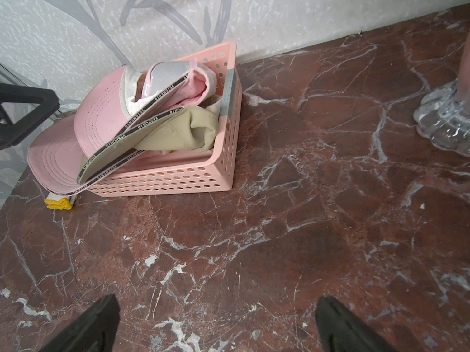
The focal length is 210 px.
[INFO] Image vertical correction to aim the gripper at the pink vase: up
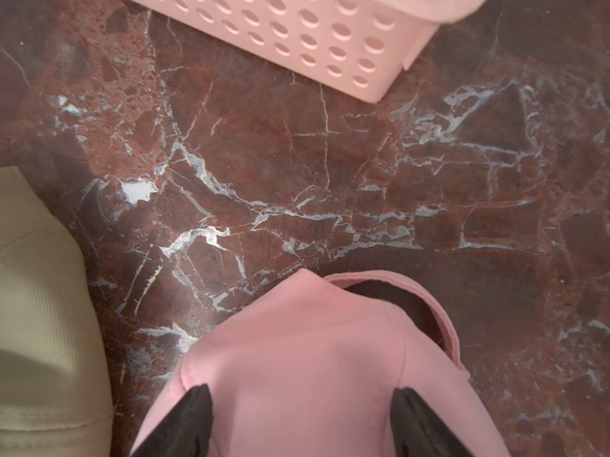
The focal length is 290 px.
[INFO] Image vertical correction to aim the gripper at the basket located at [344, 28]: up
